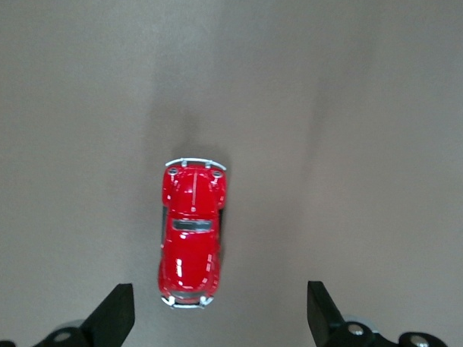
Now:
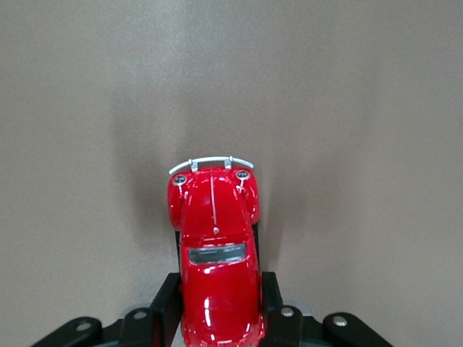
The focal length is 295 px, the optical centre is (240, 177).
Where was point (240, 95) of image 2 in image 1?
[227, 117]
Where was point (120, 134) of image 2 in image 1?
[137, 134]
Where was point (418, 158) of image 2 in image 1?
[344, 176]
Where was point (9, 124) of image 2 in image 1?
[57, 116]
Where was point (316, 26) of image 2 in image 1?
[284, 77]
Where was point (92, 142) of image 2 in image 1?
[116, 137]
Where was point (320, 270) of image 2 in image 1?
[267, 247]
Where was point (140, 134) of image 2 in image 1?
[152, 135]
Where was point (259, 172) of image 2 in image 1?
[233, 173]
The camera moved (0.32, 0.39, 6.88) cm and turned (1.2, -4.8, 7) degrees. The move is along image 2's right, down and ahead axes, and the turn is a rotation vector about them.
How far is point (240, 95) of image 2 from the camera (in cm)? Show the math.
Same point in image 1: (227, 117)
Lens distortion: small
Without the rotation = (227, 117) rotated by (-1.2, 4.8, -7) degrees = (245, 124)
Disparity in y = 124 - 95 = 29 px
Pixels from centre = 124 - 177 = -53 px
Depth = (focal length * move down - pixels from centre * move ahead) / disparity = (295 * 0.39 - (-53) * 6.88) / 29 = (115.05 - (-364.64)) / 29 = 479.69 / 29 = 16.5 cm
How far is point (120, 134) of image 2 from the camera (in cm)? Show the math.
Same point in image 1: (137, 134)
Lens distortion: small
Without the rotation = (137, 134) rotated by (-1.2, 4.8, -7) degrees = (160, 152)
Disparity in x = 160 - 120 = 40 px
Pixels from centre = 160 - 240 = -80 px
Depth = (focal length * move right - pixels from centre * move ahead) / disparity = (295 * 0.32 - (-80) * 6.88) / 40 = (94.4 - (-550.4)) / 40 = 644.8 / 40 = 16.1 cm
